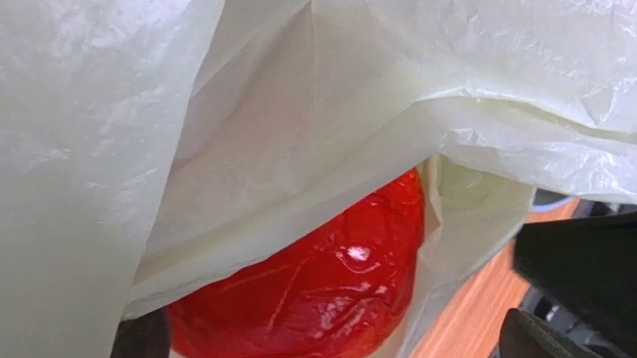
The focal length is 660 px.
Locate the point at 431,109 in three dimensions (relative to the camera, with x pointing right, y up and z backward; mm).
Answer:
(19, 11, -112)

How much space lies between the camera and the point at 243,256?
4.25 inches

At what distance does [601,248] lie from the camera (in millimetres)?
172

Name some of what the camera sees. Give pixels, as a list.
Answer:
- red round fruit (311,291)

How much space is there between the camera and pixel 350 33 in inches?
4.46

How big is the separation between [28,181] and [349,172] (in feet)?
0.160

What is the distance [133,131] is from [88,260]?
0.019 m

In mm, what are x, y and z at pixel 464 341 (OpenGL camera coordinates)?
(78, -86, -344)

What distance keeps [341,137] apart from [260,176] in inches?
0.58

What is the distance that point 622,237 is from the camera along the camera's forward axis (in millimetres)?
173

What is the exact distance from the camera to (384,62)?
112mm

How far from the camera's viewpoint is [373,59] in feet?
0.369

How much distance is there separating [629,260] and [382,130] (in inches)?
3.73

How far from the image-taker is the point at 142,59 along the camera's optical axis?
0.279 ft

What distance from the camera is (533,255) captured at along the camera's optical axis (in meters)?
0.178
